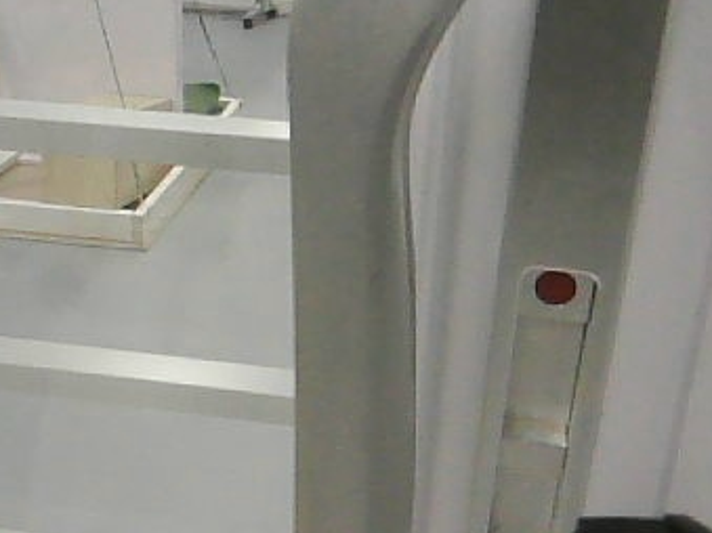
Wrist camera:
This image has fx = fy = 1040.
<question>What depth does the camera see the surface at 477,397 at? (in m) Digits only.</question>
<answer>0.255</answer>
<question>The surface at 154,408 is how far from the camera? (in m) Digits only.</question>
<answer>0.275</answer>
<question>What distance separates the surface at 433,19 from the camera? (in m) Digits only.</question>
<answer>0.180</answer>
